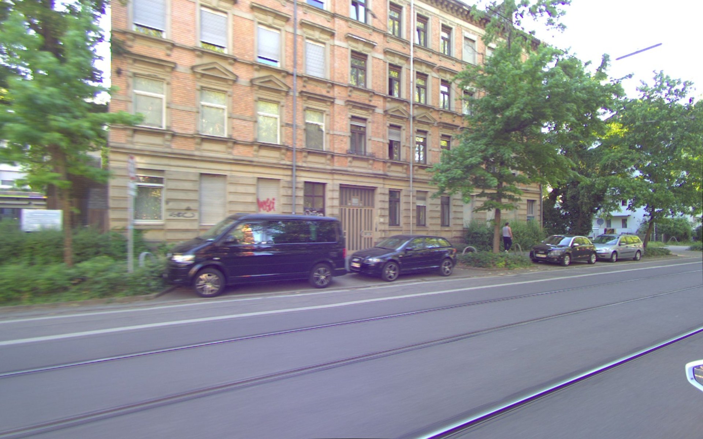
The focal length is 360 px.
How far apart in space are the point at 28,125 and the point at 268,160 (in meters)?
8.90

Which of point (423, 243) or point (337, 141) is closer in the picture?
point (423, 243)

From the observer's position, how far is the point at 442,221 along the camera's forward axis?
22.7m

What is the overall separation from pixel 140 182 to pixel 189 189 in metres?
1.75

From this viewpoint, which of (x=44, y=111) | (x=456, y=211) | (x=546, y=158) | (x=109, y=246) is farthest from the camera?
(x=456, y=211)

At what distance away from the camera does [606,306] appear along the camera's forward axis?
6866mm

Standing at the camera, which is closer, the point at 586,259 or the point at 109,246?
the point at 109,246

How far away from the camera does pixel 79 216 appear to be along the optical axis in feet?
50.8

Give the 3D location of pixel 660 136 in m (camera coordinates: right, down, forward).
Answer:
(20.08, -5.42, 23.63)

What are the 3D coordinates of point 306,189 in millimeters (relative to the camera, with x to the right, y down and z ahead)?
(-2646, -1739, 20011)

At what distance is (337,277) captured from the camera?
453 inches

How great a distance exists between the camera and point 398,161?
20384mm

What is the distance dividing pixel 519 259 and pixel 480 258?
2.23m

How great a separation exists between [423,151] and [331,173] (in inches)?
267

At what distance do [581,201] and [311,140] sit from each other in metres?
20.2

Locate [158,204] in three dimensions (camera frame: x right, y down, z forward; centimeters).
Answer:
(-796, -69, 1465)

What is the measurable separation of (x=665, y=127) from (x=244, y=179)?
25.3 m

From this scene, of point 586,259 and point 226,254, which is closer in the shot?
point 226,254

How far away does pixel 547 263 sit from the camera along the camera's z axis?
16495 mm

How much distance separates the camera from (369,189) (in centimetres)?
1994

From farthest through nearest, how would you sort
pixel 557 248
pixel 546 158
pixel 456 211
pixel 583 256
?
pixel 456 211
pixel 583 256
pixel 557 248
pixel 546 158

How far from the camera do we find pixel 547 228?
30.2 m

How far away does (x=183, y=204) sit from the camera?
571 inches
